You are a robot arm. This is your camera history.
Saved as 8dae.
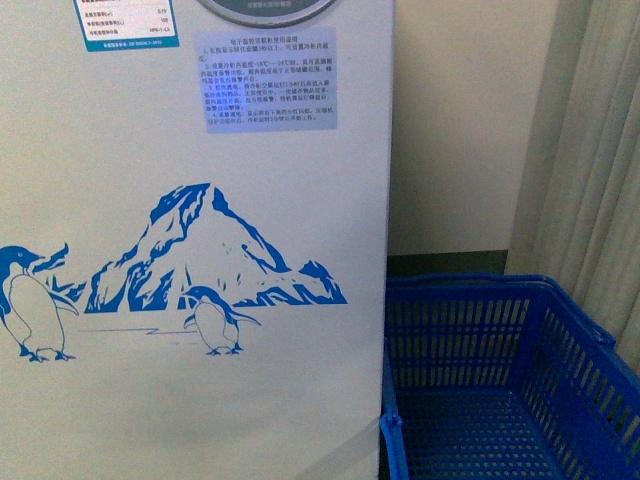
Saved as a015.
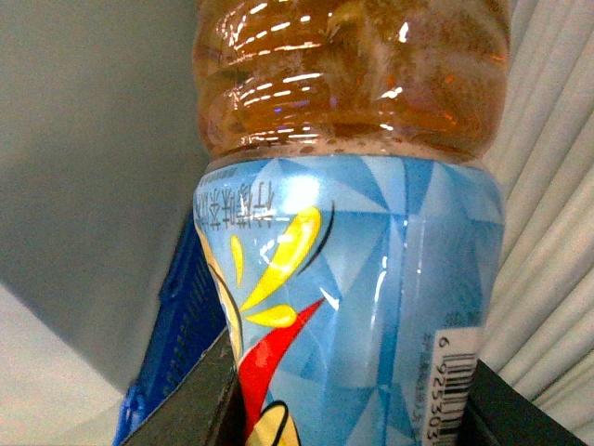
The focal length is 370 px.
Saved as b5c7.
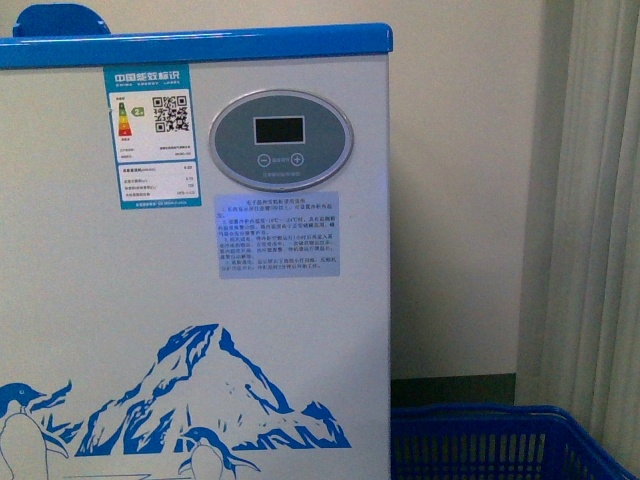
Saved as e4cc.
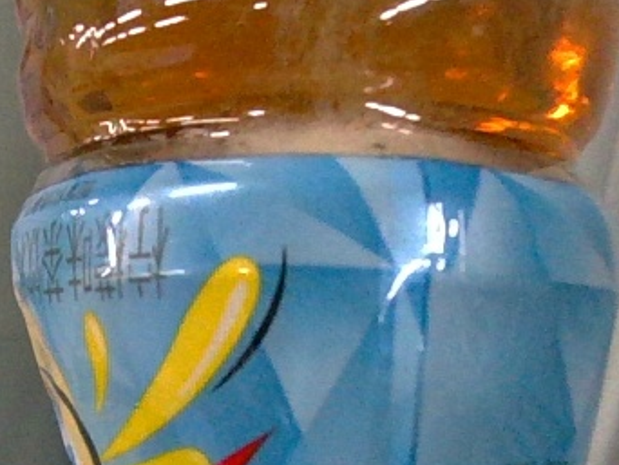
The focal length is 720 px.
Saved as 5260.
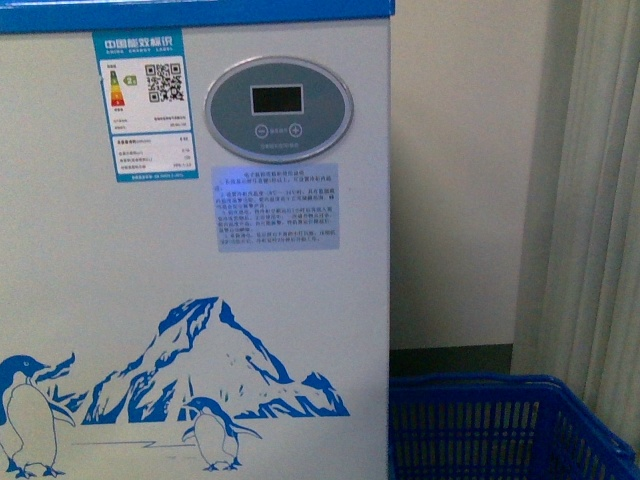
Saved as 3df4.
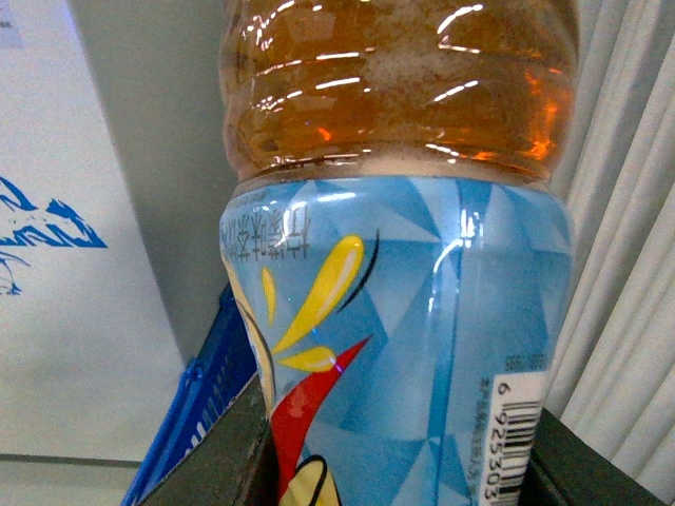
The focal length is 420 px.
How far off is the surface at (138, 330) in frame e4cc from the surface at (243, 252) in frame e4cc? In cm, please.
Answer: Around 1.2 cm
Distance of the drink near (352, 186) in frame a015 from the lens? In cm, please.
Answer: Around 5.9 cm
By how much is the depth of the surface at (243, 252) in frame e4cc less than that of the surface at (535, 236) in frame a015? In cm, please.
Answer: 28.7 cm
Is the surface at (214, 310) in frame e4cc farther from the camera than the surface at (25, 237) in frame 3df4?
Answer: Nope
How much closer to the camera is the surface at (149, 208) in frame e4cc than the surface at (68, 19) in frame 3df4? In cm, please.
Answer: 20.3 cm
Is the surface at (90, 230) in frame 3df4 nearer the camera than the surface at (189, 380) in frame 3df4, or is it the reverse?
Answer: The surface at (90, 230) in frame 3df4
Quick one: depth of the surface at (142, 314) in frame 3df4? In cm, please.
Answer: Around 42.0 cm
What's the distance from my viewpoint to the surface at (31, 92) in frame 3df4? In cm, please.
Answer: Around 29.3 cm
